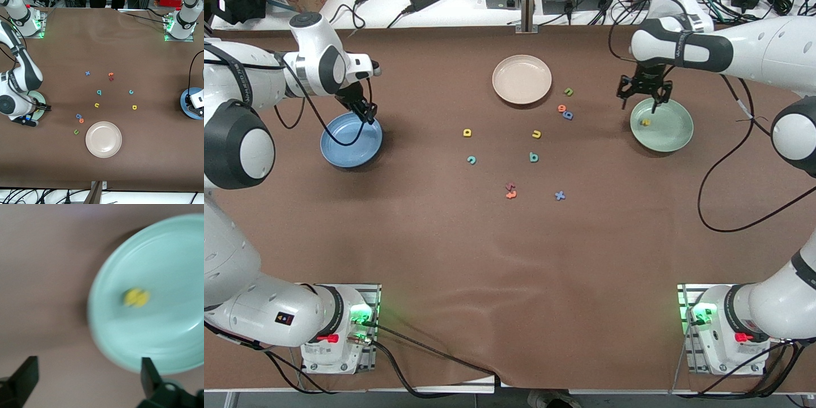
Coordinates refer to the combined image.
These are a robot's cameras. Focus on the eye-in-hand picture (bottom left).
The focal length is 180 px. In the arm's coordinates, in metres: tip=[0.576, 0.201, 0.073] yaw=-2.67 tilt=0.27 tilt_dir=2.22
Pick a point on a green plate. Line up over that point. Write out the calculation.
Green plate: at (197, 337)
Where the gripper would land: (91, 327)
Offset right in the image ≈ 0.146 m
Offset up in the image ≈ -0.034 m
Image right, in the arm's axes = (cos(yaw), sin(yaw)) = (cos(-2.67), sin(-2.67)) = (-0.891, -0.454)
Image up, in the arm's axes = (-sin(yaw), cos(yaw)) = (0.454, -0.891)
Move = offset right · image right + offset up · image up = 0.146 · (-0.891, -0.454) + (-0.034) · (0.454, -0.891) = (-0.146, -0.036) m
Goal = tip + move = (0.576, 0.201) + (-0.146, -0.036) = (0.430, 0.165) m
Length of the move = √((-0.146)² + (-0.036)²) = 0.150 m
Already lined up (within 0.02 m)? 0.150 ≥ 0.02, so no
